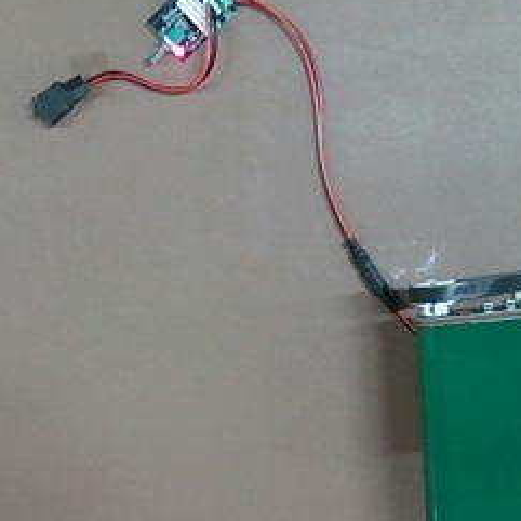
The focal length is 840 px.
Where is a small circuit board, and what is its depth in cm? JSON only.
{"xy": [202, 5], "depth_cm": 53.8}
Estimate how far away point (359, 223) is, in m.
0.57
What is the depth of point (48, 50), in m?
0.56
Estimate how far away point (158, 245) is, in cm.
57.6
